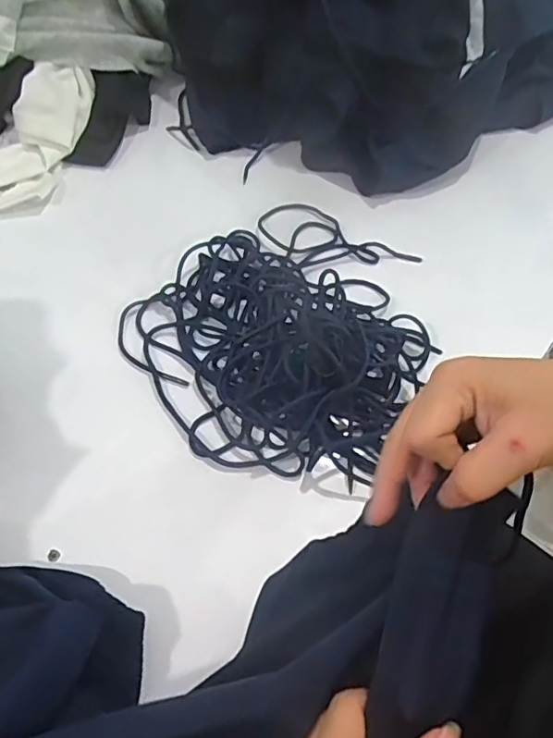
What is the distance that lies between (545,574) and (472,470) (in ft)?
0.855

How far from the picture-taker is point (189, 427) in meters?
0.502

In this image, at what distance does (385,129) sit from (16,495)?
0.571 meters

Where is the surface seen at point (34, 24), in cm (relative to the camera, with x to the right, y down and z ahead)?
(-27.9, -39.8, 65.1)

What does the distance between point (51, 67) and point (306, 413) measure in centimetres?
52.5

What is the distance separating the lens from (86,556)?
441 millimetres

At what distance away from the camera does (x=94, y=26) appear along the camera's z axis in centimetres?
68.9

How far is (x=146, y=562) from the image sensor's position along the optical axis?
444mm

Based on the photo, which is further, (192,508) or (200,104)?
(200,104)

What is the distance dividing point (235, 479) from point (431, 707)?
247mm

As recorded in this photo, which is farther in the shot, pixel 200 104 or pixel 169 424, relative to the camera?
pixel 200 104

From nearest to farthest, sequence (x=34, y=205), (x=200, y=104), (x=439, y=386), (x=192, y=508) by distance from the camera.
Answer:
(x=439, y=386), (x=192, y=508), (x=34, y=205), (x=200, y=104)

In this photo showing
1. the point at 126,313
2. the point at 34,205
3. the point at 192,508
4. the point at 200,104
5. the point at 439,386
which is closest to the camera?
the point at 439,386

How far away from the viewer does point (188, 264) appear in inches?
24.14

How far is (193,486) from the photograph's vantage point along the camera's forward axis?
18.89 inches

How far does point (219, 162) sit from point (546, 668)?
0.628 metres

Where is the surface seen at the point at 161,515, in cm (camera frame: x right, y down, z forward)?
(-9.5, 12.1, 46.6)

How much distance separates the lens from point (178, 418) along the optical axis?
0.508 m

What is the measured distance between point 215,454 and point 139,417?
7.9 centimetres

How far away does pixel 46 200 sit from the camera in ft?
2.143

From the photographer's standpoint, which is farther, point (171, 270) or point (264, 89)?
point (264, 89)

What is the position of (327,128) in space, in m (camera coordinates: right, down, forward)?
(0.063, -0.297, 0.695)

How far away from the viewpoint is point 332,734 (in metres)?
0.263
